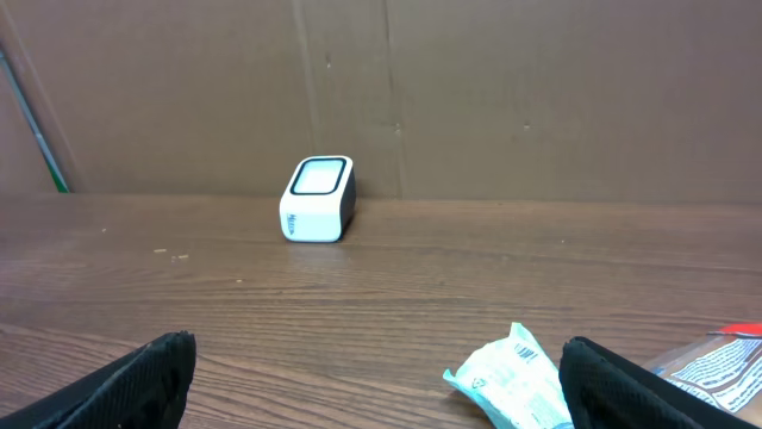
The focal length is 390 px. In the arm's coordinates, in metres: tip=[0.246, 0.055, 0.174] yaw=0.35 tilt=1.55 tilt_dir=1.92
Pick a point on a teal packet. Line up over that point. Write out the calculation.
Teal packet: at (512, 375)
Where the gripper would land: below the image
Gap right in the image ≈ 0.079 m
Gap up in the image ≈ 0.123 m
Image right, in the arm's axes = (cos(yaw), sin(yaw)) = (cos(0.35), sin(0.35)) = (0.939, 0.343)
Image up, in the arm's axes = (-sin(yaw), cos(yaw)) = (-0.343, 0.939)
Move = gap right × image right + gap up × image up = 0.079 × (0.939, 0.343) + 0.123 × (-0.343, 0.939) = (0.032, 0.143) m
Target = tip + move = (0.246, 0.055) + (0.032, 0.143) = (0.278, 0.198) m
Length of the move = √(0.032² + 0.143²) = 0.147 m
Lined up to begin with (within 0.02 m)? 0.147 ≥ 0.02, so no
